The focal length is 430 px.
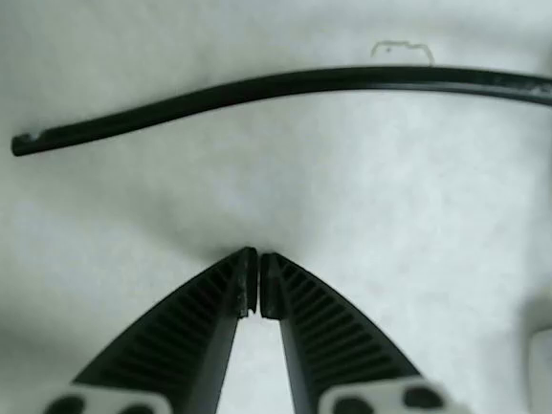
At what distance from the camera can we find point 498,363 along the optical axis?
0.137m

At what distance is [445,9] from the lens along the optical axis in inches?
3.55

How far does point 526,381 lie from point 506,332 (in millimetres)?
23

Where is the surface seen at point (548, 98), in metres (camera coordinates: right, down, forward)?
(0.058, -0.023, 0.093)

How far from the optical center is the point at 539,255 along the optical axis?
0.387ft

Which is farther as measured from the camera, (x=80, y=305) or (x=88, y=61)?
(x=80, y=305)

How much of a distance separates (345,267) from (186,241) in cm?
4.5

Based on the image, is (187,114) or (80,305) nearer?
(187,114)

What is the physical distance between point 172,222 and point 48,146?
0.116 feet

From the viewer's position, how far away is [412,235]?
4.57 inches

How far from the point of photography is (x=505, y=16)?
9.1 cm

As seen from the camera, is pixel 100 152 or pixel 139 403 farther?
pixel 100 152

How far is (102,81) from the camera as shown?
0.328ft

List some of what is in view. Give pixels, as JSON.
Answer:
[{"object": "black cord", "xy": [284, 84]}]

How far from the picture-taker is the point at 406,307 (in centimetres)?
12.7

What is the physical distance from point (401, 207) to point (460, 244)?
20mm

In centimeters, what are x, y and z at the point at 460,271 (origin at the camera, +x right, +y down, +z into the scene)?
(5.1, 1.8, 12.1)

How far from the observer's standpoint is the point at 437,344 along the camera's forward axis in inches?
5.27
